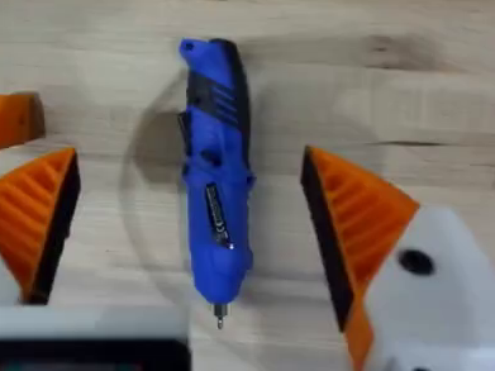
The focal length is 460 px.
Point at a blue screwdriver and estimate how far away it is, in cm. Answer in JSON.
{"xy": [214, 119], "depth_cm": 34.0}
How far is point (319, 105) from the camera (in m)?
0.37
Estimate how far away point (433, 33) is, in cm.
36.3
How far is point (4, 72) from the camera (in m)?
0.38
